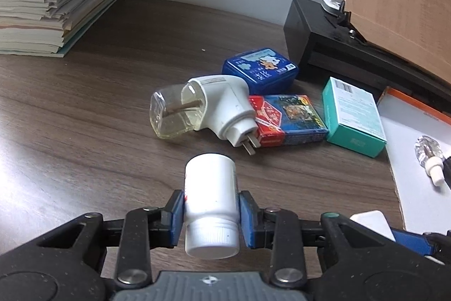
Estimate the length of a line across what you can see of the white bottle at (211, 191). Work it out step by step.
True span ≈ 5.8 cm
Edge pixels: (211, 153), (212, 259)
Apparent span = √((212 − 211)² + (259 − 153)²) = 106 px
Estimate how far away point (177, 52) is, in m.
0.348
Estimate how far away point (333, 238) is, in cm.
7.7
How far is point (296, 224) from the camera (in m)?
0.089
